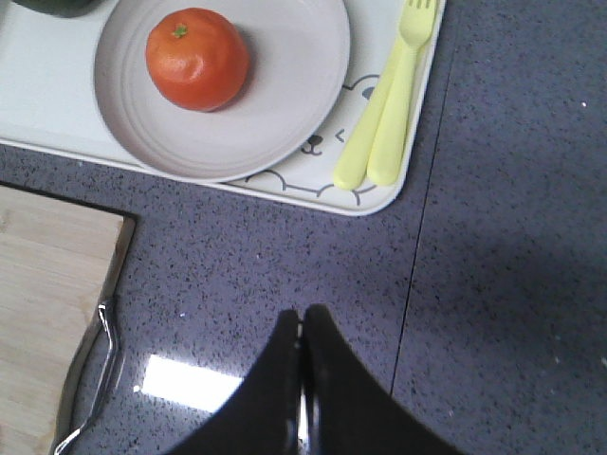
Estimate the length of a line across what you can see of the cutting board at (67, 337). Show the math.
Actual span ~ 16.6 cm
Endpoints: (67, 202), (67, 433)
Span in pixels = 433 - 202 = 231 px
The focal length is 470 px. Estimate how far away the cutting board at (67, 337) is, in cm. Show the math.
Depth = focal length * actual span / span in pixels = 470 * 16.6 / 231 = 33.8 cm
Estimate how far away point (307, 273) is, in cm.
33.4
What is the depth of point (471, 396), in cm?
30.0
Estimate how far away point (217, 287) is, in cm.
34.2
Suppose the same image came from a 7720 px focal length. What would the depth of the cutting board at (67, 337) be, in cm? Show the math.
Depth = focal length * actual span / span in pixels = 7720 * 16.6 / 231 = 554.8 cm
